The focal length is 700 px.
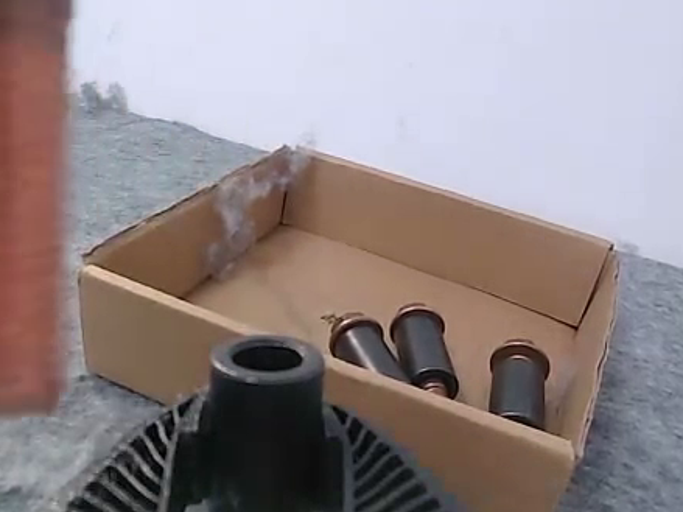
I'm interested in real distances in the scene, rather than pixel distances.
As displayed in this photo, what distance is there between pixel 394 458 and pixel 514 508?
0.379 ft

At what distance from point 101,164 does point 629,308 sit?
0.309 m

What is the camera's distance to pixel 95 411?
238 mm

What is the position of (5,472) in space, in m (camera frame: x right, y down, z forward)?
(-0.103, 0.066, 0.210)

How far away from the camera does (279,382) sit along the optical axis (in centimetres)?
10.7

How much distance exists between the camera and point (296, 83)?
46.0 cm

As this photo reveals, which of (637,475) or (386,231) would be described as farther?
(386,231)

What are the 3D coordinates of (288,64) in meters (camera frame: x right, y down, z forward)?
(-0.034, -0.124, 0.456)

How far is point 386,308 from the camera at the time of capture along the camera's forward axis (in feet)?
1.060

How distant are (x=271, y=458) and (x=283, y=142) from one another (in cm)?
39.1

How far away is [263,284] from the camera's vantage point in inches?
12.79

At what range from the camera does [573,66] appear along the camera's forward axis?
0.403m

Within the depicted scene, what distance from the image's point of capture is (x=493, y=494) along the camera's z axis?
0.665ft

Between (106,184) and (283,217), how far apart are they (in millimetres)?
111

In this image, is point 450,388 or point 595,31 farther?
point 595,31

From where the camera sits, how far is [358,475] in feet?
0.329

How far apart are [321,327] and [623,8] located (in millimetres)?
237

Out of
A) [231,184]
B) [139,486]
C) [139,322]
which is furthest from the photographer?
[231,184]

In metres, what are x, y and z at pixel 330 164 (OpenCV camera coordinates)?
(-0.006, -0.046, 0.354)

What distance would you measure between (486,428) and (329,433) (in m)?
0.093

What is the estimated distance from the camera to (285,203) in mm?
373

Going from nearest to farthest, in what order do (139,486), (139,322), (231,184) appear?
(139,486) < (139,322) < (231,184)

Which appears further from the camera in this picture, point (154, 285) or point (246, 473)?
point (154, 285)
